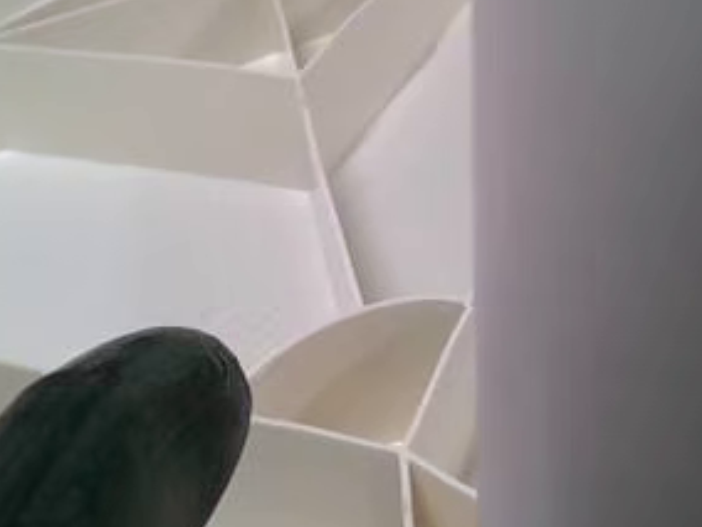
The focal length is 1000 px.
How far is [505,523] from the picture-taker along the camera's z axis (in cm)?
6.4

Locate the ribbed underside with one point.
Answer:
(70,147)

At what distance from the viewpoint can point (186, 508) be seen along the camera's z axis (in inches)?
3.05

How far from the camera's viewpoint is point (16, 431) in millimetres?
73

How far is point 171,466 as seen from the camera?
0.077m

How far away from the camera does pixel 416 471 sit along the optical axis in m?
0.123
